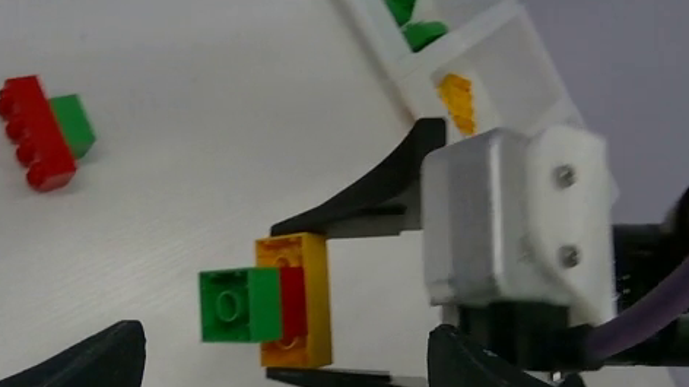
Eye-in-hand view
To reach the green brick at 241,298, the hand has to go left.
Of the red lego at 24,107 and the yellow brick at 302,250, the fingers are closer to the yellow brick.
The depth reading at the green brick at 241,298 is 242 mm.
